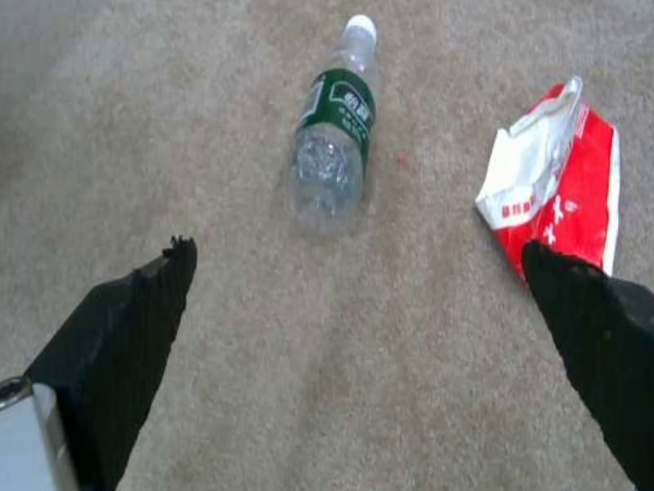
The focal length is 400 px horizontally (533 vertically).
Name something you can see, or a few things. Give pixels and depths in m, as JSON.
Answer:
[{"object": "bottle", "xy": [335, 141], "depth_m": 0.275}]

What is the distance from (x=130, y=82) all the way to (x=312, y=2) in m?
0.202

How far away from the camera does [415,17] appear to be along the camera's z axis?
1.398ft

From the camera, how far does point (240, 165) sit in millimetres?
351

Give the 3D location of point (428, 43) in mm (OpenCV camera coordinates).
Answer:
(104, -156, 410)

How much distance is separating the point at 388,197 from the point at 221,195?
0.462 ft

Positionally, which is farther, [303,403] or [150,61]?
[150,61]

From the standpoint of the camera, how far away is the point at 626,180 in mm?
331

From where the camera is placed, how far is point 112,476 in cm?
7.7

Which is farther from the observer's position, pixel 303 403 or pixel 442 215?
pixel 442 215

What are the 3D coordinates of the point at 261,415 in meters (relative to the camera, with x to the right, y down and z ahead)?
(-0.044, 0.084, 0.262)

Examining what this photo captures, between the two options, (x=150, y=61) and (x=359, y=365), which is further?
(x=150, y=61)

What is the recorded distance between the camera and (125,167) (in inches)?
13.95

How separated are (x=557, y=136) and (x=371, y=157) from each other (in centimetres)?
14.3

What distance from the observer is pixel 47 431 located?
6.2cm

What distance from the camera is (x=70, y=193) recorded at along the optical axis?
1.129 feet

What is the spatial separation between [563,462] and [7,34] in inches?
23.61

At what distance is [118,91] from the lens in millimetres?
395
